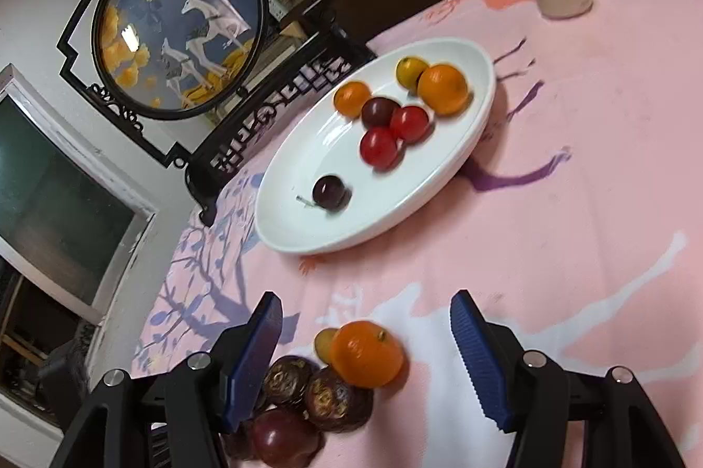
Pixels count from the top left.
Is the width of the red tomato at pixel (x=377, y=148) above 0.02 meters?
Yes
